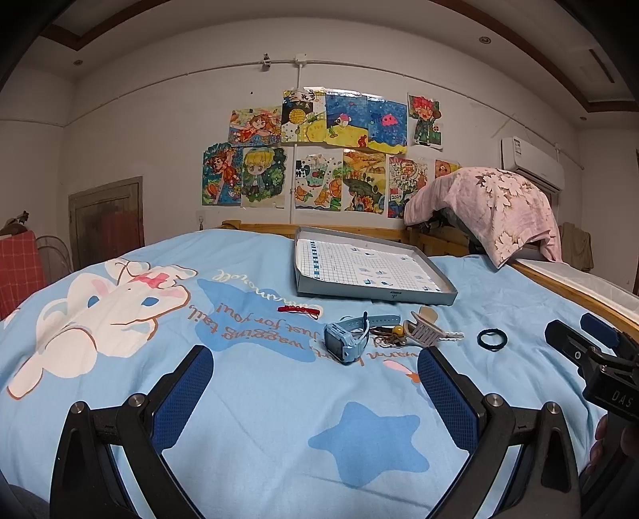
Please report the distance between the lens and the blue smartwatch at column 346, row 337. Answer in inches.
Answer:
I'd say 10.9 inches.
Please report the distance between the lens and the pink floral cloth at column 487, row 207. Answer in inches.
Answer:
I'd say 26.2 inches.
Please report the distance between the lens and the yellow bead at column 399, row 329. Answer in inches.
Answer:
I'd say 13.0 inches.
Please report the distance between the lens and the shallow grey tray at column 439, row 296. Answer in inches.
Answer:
I'd say 18.2 inches.
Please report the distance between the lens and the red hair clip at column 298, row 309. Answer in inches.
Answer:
I'd say 15.2 inches.
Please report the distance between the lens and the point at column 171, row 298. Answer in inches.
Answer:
I'd say 11.0 inches.
